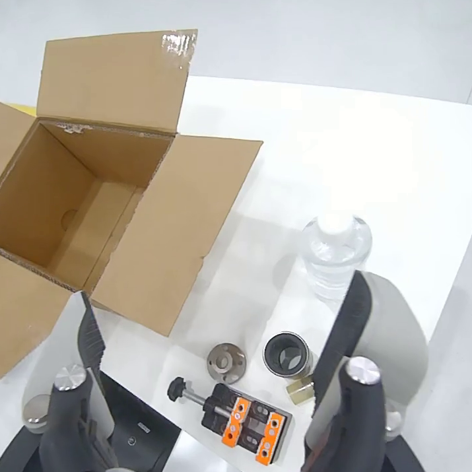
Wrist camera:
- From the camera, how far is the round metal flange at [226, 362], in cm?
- 43.5 centimetres
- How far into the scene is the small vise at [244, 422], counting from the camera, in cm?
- 39.0 centimetres
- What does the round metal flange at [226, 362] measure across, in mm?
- 54 millimetres
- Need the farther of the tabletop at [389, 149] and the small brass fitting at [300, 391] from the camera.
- the tabletop
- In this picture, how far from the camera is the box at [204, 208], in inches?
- 13.2 inches
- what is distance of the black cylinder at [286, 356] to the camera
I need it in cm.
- 38.1 centimetres
